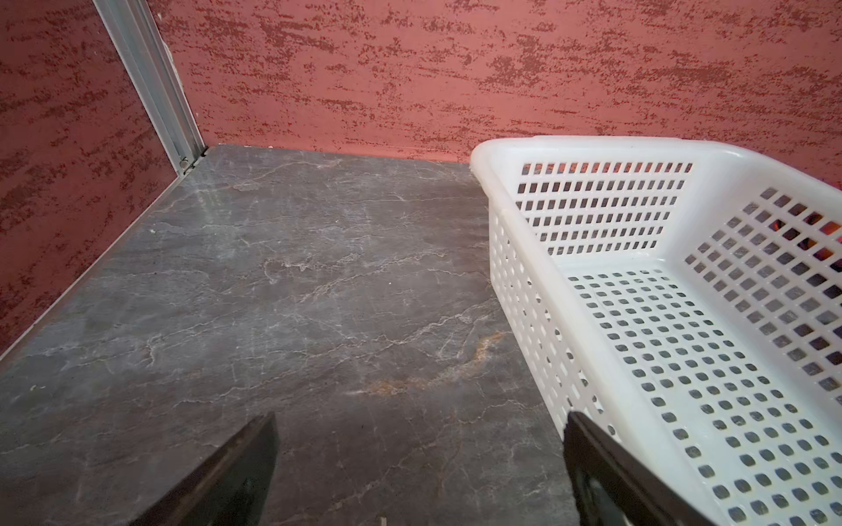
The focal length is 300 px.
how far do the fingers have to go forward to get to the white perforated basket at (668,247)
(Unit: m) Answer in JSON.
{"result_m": 0.200}
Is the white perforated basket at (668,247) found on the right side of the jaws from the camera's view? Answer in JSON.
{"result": true}
